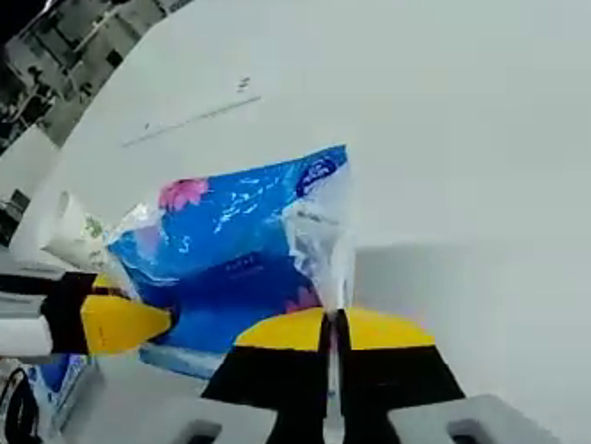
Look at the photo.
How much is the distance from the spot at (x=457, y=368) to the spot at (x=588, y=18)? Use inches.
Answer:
10.3 inches
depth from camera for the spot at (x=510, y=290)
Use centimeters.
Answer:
Roughly 15.7 centimeters.
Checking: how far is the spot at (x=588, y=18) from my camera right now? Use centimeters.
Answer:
Roughly 18.6 centimeters from the viewpoint.
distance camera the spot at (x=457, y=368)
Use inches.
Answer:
Approximately 6.1 inches.
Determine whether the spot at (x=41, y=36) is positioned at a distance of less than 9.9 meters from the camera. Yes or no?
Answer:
yes
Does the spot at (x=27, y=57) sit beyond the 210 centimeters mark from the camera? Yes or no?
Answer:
yes
